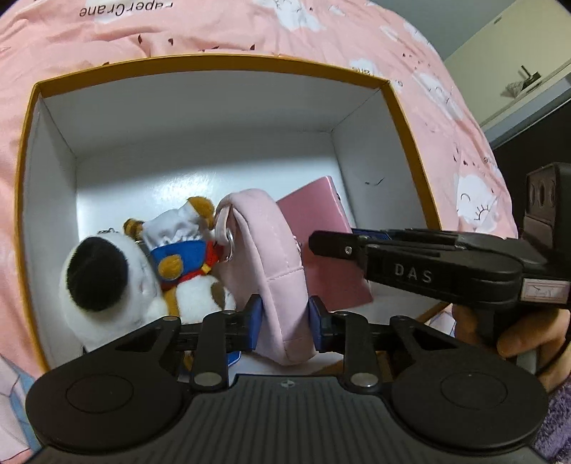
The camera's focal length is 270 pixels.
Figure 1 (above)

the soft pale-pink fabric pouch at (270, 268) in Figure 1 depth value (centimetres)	13.3
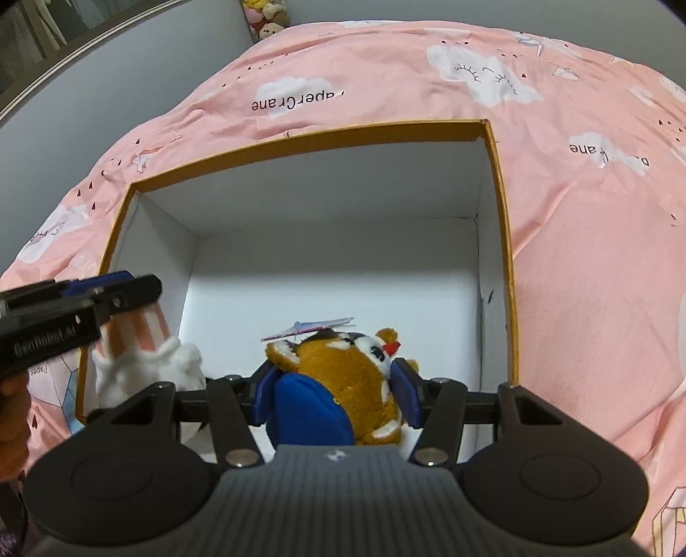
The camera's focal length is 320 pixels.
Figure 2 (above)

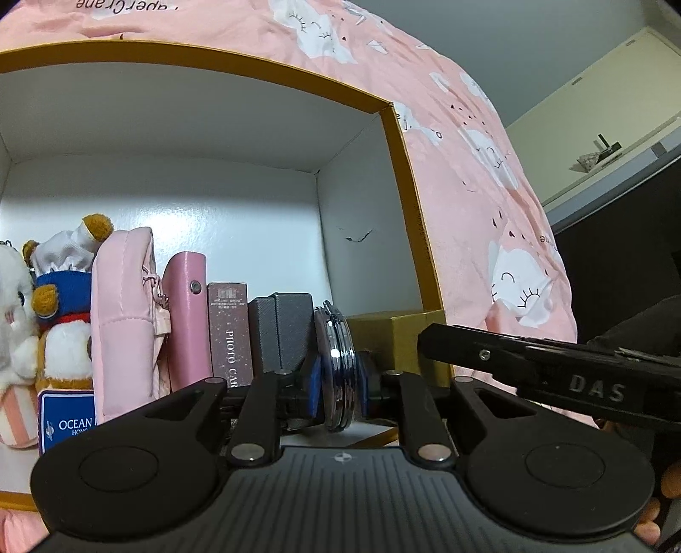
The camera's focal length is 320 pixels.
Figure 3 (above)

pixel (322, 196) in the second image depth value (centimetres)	26.2
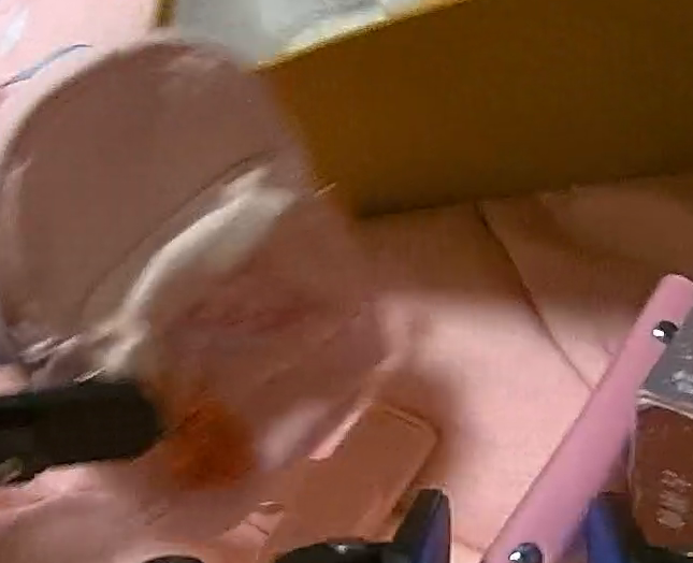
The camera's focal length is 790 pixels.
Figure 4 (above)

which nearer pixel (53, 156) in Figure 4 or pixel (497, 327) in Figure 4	pixel (53, 156) in Figure 4
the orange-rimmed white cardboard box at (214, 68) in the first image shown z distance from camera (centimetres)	15.3
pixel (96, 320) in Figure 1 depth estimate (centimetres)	11.4
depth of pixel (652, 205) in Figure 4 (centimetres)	24.9
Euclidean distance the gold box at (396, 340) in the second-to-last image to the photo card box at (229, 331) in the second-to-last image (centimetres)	8.8
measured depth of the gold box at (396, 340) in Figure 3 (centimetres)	15.3
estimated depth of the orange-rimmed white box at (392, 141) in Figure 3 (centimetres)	20.9
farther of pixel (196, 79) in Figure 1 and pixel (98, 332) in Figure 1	pixel (196, 79) in Figure 1
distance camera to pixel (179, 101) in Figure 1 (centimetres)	17.7
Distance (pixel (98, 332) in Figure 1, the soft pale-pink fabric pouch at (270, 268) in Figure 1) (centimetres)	10.9
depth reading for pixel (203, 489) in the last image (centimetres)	21.1
